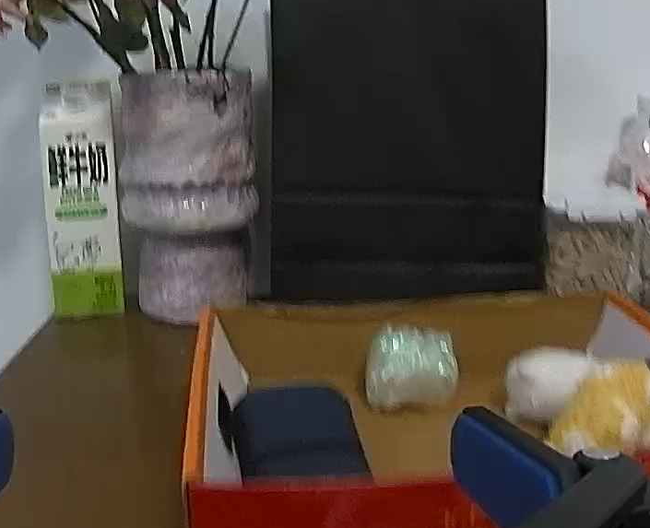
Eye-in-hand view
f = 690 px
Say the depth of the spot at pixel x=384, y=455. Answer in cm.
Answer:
44.2 cm
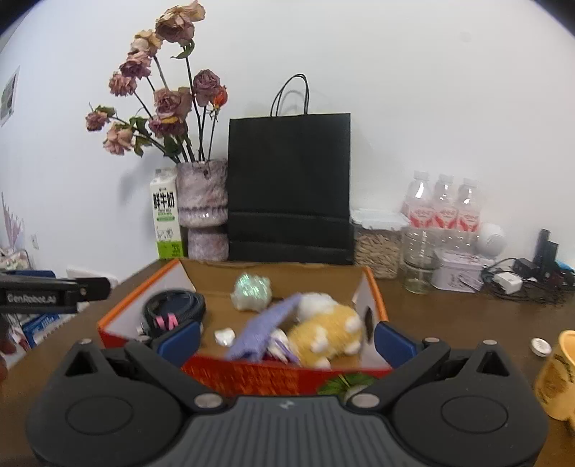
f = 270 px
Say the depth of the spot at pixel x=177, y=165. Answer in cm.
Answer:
53.7 cm
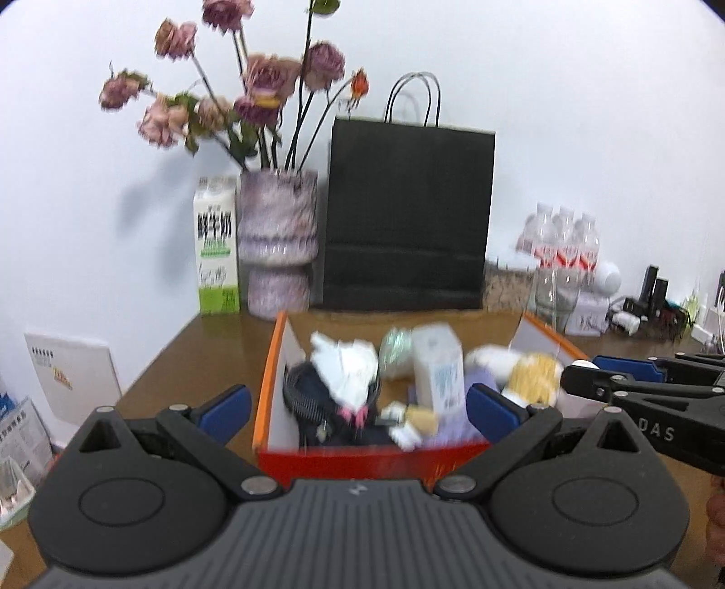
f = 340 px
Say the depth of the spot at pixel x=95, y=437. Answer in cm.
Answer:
6.7 cm
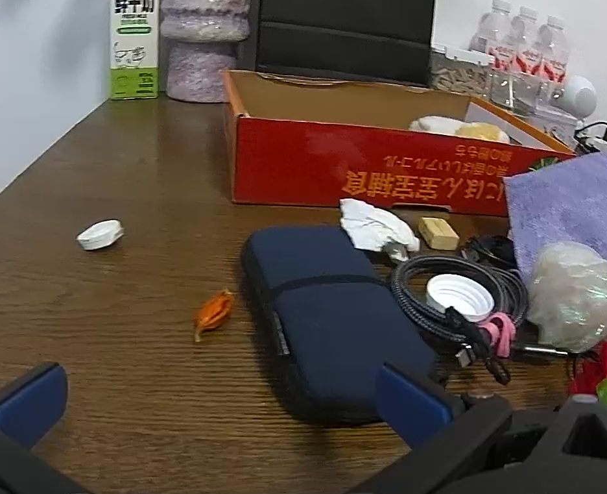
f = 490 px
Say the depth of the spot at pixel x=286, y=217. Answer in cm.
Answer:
37.2 cm
